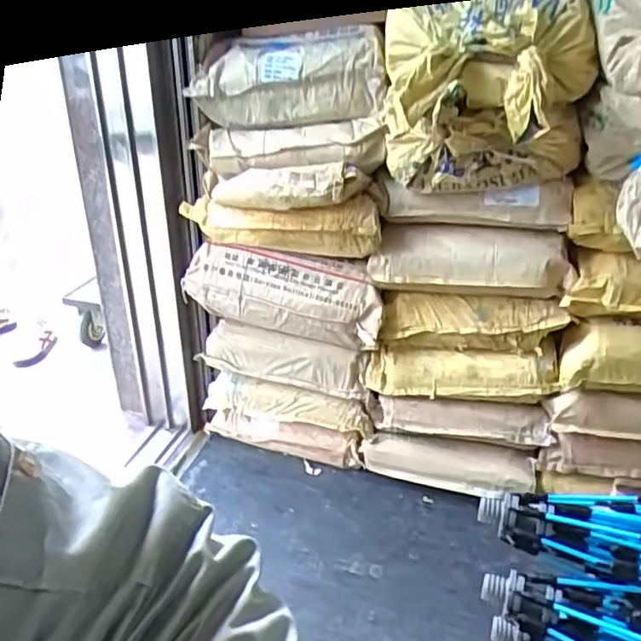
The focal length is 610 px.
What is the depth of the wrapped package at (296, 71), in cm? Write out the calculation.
Edges: (183, 93), (385, 71)
Actual span ≈ 40.0 cm
Span in pixels = √((385 − 183)² + (93 − 71)²) = 203 px
Depth = focal length × actual span / span in pixels = 610 × 40.0 / 203 = 120.2 cm
